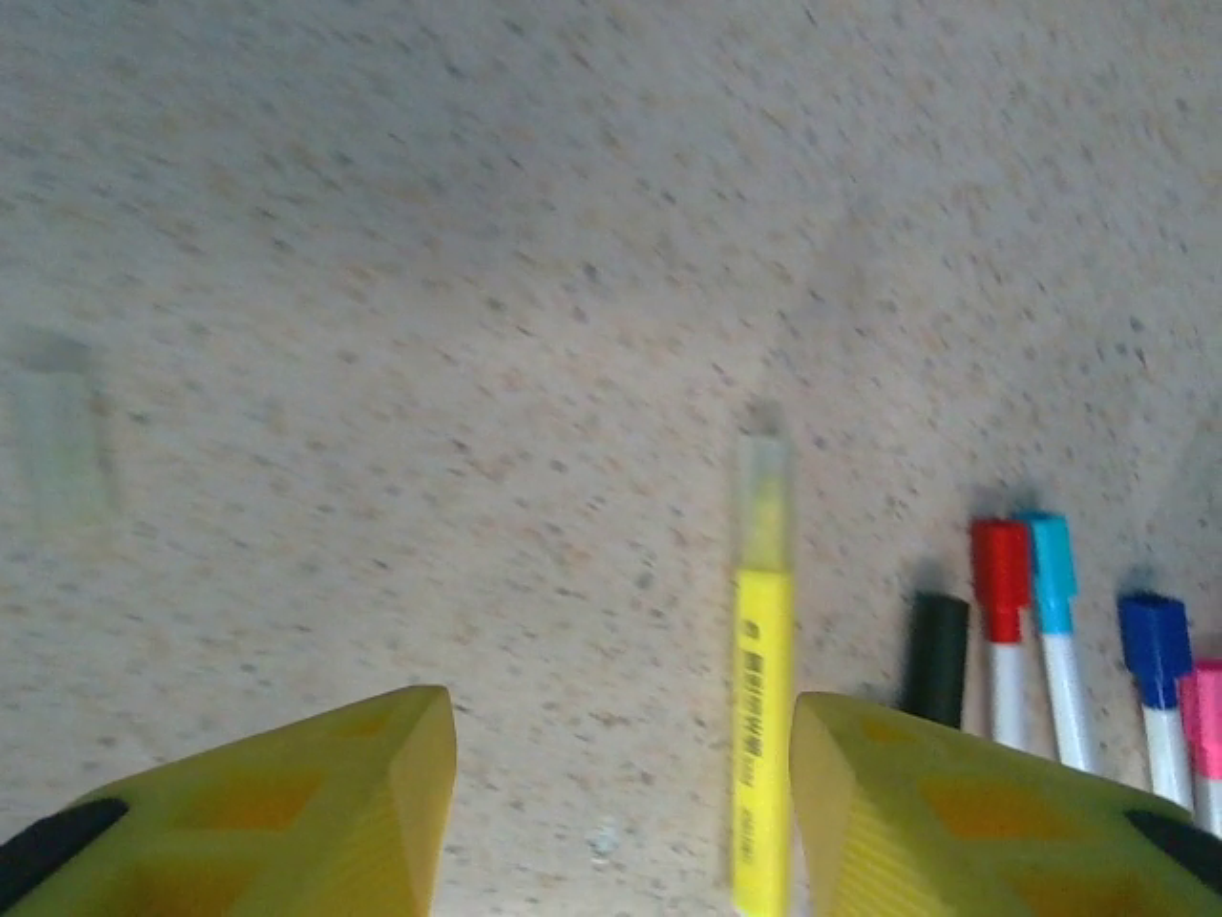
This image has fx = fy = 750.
[request] Compared to the red cap at 999,539, is the pink cap at 1203,686 more to the left or to the right in this photo?
[reply] right
[request] In the image, does the pink cap at 1203,686 appear up or down from the red cap at 999,539?
[reply] down
[request] Which way sideways should the blue cap at 1156,648 move so that it sits halfway across the photo horizontally?
[reply] left
